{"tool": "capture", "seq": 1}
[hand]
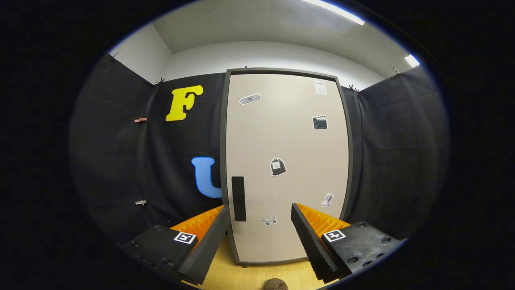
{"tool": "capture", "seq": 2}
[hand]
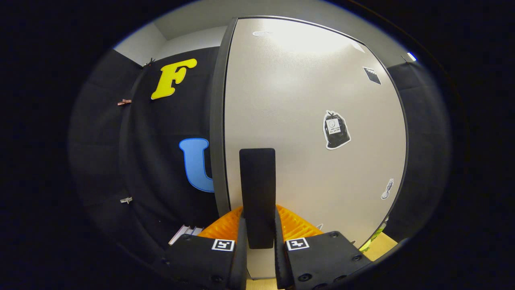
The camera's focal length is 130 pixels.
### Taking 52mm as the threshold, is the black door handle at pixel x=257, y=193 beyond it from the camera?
yes

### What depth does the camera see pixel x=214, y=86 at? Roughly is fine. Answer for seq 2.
133mm

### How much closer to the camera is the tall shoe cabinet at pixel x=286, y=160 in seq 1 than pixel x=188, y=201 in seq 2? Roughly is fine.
243mm

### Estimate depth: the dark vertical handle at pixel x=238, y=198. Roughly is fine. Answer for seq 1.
316mm

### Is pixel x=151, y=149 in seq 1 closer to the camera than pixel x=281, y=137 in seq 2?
no

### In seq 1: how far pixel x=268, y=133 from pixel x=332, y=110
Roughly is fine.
215mm

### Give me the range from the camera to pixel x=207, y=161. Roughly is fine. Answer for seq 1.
776mm

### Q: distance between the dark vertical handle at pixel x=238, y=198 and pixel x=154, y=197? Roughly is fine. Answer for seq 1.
826mm

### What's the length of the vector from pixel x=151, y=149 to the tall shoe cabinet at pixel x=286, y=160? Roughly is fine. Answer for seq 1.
930mm

